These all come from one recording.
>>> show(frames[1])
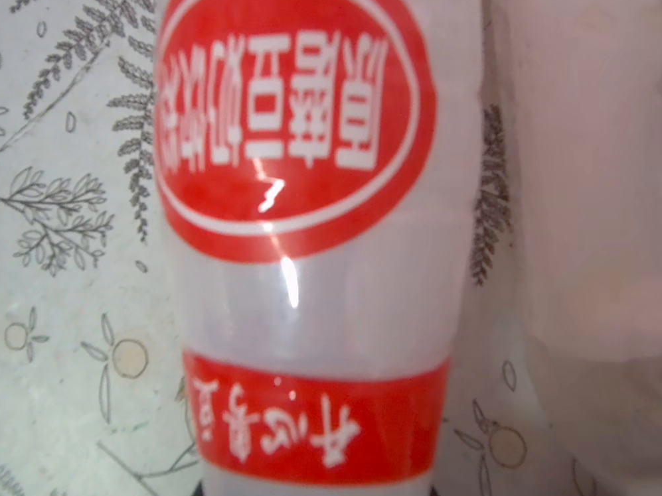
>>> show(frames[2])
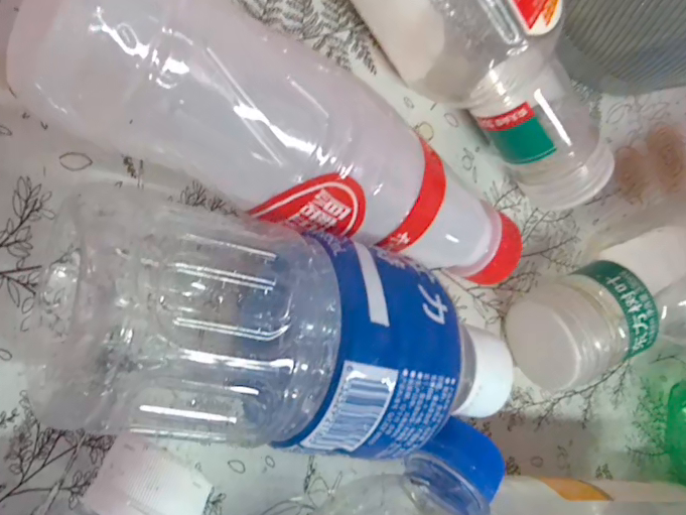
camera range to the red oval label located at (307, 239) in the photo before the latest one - 5.5cm.
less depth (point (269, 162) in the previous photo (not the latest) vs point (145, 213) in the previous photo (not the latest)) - Point (269, 162) in the previous photo (not the latest).
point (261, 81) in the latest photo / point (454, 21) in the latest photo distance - 10.2cm.
